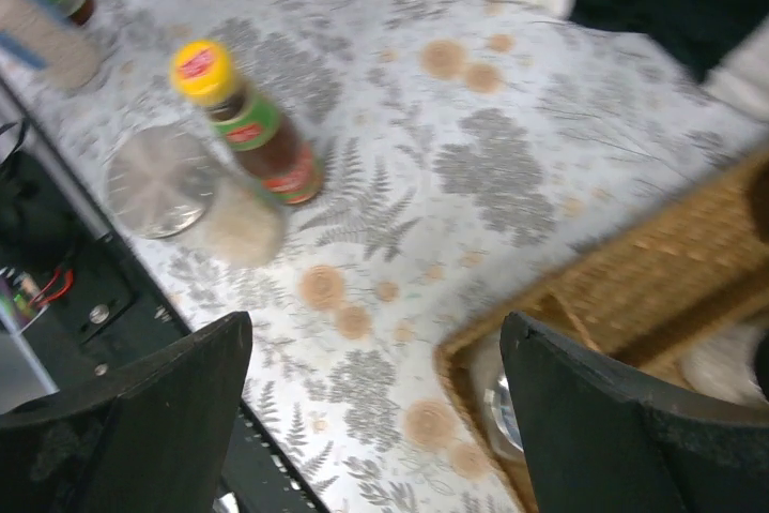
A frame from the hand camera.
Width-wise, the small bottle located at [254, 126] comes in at 0.036 m.
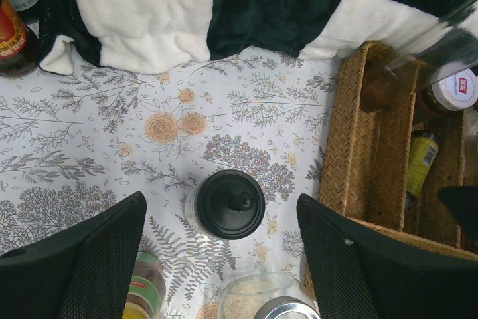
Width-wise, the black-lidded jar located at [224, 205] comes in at 0.067 m.
